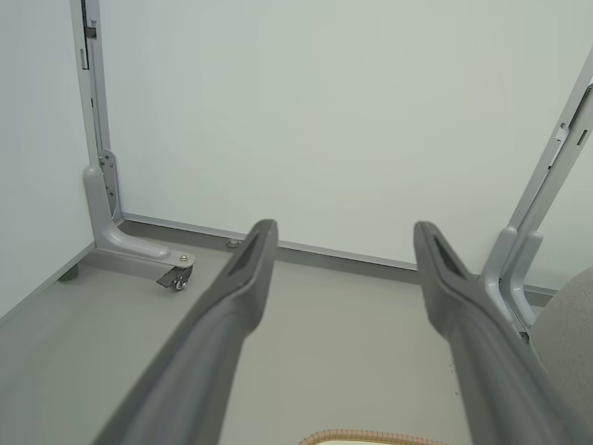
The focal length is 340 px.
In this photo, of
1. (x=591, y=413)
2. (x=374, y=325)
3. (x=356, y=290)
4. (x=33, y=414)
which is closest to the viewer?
(x=591, y=413)

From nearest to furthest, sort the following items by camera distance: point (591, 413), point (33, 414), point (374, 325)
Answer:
point (591, 413) < point (33, 414) < point (374, 325)

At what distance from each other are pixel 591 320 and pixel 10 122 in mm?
926

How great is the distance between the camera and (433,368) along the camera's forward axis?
688mm

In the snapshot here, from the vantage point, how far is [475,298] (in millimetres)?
73

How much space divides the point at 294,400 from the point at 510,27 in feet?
2.586

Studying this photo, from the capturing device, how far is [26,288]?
62.0cm

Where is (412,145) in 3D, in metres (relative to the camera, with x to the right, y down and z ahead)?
(0.250, -0.166, 0.714)

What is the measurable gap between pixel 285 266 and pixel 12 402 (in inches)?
22.35

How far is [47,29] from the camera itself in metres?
0.525

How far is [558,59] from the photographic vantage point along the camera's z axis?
0.595m

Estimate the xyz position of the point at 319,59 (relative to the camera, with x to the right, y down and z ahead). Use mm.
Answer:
(46, -317, 654)

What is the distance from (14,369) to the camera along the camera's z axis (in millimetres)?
612

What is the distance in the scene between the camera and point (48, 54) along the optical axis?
54.0 centimetres

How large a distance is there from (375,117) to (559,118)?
38.8 centimetres

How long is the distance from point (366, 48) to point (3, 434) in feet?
2.814

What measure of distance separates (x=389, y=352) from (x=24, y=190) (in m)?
0.714

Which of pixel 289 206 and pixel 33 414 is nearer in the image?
pixel 33 414

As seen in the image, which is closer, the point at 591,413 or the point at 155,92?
the point at 591,413

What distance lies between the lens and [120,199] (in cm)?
86.6

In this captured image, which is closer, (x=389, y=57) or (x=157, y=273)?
(x=389, y=57)

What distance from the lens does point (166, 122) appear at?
75.5 cm

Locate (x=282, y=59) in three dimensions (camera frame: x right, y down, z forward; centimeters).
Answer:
(-2.7, -31.8, 66.3)
